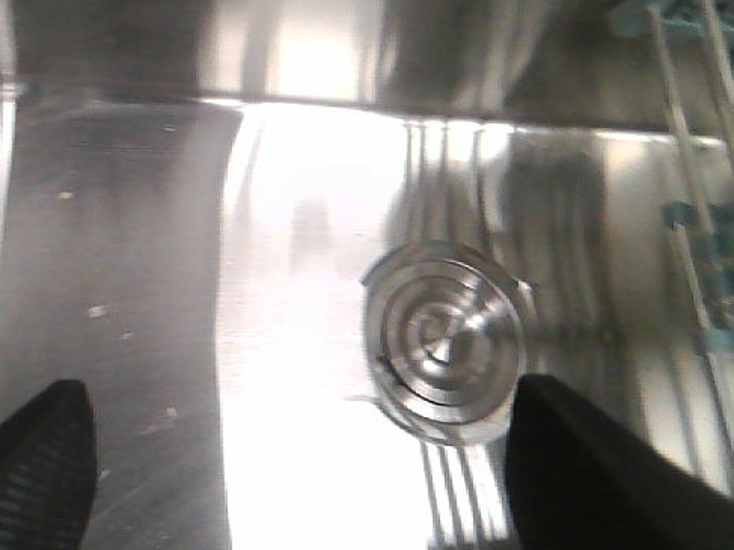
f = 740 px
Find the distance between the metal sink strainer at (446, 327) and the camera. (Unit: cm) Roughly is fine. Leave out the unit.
49
